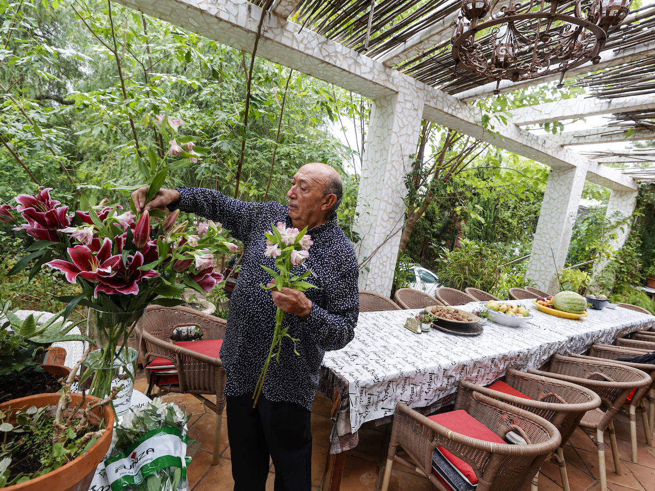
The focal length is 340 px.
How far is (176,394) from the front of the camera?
8.67 feet

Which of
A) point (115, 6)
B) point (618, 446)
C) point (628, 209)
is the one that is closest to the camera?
point (618, 446)

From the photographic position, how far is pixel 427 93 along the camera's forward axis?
3374 millimetres

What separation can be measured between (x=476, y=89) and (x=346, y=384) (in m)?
3.19

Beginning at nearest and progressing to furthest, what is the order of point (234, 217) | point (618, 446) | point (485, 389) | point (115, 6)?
point (234, 217)
point (485, 389)
point (618, 446)
point (115, 6)

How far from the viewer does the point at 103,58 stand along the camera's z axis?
4.07 meters

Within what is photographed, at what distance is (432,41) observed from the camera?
102 inches

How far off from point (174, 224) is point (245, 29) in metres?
2.06

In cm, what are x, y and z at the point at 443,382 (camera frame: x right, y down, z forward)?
(64, 76, 188)

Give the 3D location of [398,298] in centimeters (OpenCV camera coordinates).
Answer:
(70, 51, 329)

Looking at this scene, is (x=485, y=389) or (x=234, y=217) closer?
(x=234, y=217)

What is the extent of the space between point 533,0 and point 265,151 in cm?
271

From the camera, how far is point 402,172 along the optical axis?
3421 mm

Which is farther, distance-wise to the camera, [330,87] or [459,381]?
[330,87]

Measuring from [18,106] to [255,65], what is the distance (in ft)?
6.73

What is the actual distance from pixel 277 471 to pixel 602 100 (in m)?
4.58

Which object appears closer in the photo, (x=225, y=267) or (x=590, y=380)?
(x=590, y=380)

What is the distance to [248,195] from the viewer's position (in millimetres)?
4151

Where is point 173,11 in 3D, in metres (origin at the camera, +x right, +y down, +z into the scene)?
(-0.97, -1.48, 2.21)

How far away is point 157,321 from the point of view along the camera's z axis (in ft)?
7.21

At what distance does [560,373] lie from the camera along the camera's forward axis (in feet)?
8.33

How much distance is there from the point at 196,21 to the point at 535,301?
4.07 m

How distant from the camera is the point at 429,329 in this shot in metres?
2.41
